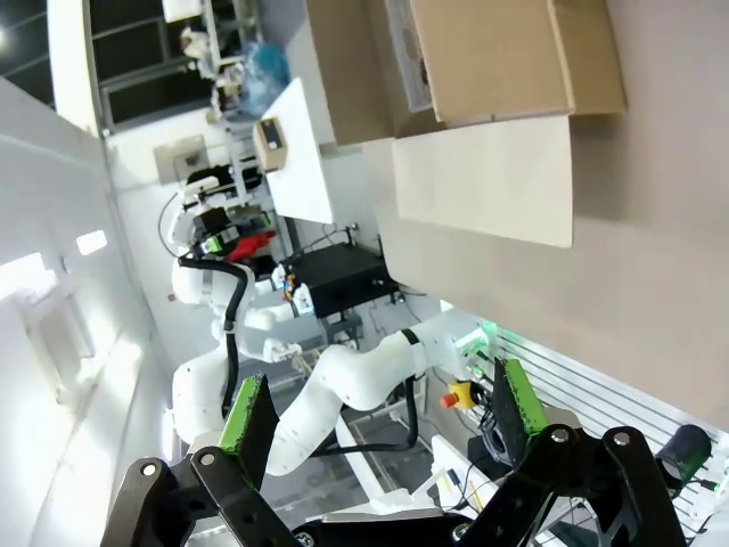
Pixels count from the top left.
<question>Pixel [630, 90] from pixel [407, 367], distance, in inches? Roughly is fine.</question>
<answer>Approximately 28in.</answer>
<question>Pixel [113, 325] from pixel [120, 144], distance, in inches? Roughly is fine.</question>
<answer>Approximately 102in.</answer>
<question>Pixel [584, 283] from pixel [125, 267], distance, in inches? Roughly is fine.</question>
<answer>Approximately 207in.</answer>
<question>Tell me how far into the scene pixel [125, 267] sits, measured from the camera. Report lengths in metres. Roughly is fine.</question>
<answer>Approximately 4.60m.</answer>
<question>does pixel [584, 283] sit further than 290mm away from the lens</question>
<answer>Yes.</answer>
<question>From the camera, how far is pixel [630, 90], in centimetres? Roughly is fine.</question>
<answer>Approximately 33cm.</answer>
